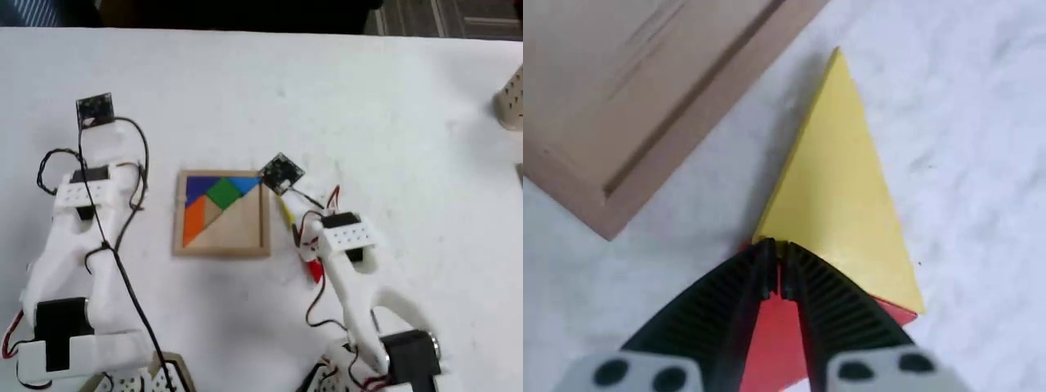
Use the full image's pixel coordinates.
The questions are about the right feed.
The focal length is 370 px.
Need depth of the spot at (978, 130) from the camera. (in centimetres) 13.5
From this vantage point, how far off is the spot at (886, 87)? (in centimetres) 12.7
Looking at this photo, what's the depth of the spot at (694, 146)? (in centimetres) 11.7
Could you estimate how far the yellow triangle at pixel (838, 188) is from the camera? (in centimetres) 12.2
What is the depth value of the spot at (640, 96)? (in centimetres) 11.4
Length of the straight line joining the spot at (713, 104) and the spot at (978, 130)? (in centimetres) 9.5
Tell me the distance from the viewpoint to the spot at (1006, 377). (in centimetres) 15.2
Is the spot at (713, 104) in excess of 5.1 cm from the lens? yes
